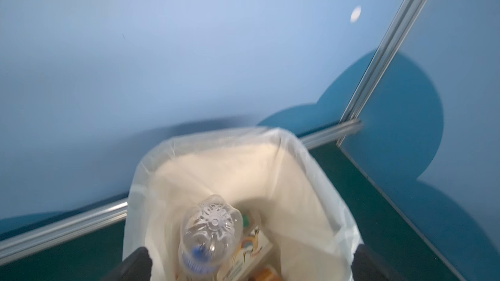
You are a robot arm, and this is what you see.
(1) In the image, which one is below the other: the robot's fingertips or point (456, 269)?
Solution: Point (456, 269)
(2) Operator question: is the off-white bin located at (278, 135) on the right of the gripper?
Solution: Yes
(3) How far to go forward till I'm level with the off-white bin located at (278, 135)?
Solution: 219 millimetres
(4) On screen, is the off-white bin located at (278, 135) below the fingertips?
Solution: No
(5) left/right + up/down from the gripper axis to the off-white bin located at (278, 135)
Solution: Right by 45 millimetres, down by 57 millimetres
